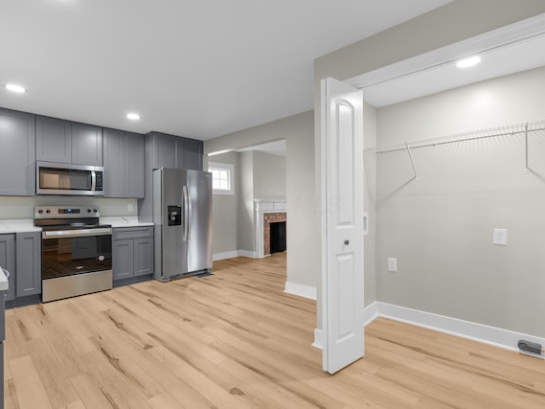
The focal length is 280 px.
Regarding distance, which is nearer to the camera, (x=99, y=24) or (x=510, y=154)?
(x=99, y=24)

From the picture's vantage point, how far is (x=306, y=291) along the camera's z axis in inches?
142

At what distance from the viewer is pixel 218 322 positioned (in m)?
2.81

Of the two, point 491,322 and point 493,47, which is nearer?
point 493,47

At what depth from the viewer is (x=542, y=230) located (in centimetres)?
210

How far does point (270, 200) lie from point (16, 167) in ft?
14.1

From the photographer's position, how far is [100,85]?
111 inches

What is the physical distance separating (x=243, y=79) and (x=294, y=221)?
1895 millimetres

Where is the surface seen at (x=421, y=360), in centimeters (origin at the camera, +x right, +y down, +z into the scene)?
(114, 119, 207)

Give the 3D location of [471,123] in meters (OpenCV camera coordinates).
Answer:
(1.79, -0.73, 2.43)

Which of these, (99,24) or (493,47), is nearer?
(493,47)

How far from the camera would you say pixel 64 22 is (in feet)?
6.10

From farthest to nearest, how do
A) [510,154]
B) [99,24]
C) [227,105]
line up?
[227,105] → [510,154] → [99,24]

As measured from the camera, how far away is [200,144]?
521cm

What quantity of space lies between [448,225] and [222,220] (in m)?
4.48

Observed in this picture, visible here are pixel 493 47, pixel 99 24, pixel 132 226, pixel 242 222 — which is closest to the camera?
pixel 493 47

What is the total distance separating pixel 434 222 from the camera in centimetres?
264

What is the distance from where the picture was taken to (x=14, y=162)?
353 cm

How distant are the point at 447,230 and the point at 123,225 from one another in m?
4.20

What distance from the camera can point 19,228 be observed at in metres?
3.50

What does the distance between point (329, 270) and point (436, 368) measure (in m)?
1.08

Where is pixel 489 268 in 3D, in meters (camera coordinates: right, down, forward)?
(1.87, 0.55, 2.33)

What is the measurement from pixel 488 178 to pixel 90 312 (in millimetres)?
4195
